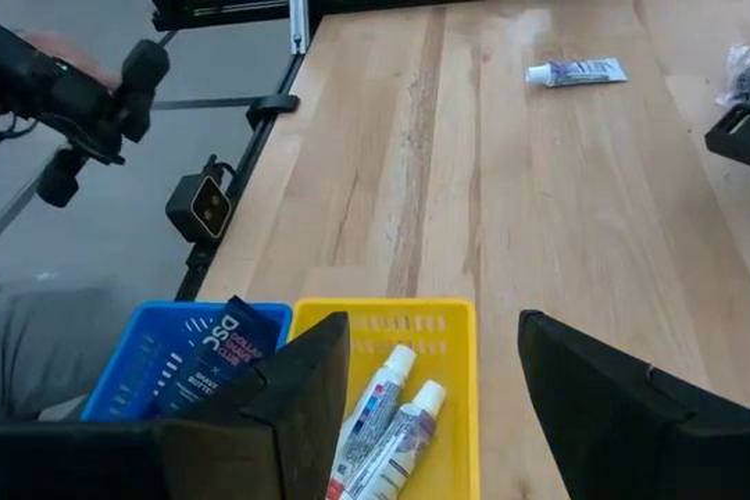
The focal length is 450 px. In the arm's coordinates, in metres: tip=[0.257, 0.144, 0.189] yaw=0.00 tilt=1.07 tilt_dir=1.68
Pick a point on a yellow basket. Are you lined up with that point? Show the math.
Yellow basket: pixel (432, 324)
Going straight down, the gripper lands at: (469, 475)
Error right in the image ~ -0.014 m
Error up in the image ~ 0.092 m
Image right, in the arm's axes = (cos(yaw), sin(yaw)) = (cos(0.00), sin(0.00)) = (1.000, 0.000)
Image up, in the arm's axes = (-sin(yaw), cos(yaw)) = (0.000, 1.000)
Move = error right * image right + error up * image up = -0.014 * (1.000, 0.000) + 0.092 * (0.000, 1.000) = (-0.014, 0.092) m
Target = tip + move = (0.257, 0.144) + (-0.014, 0.092) = (0.243, 0.236) m
Distance to move = sqrt((-0.014)**2 + 0.092**2) = 0.093 m
Lined up (within 0.02 m)? 0.093 >= 0.02, so no
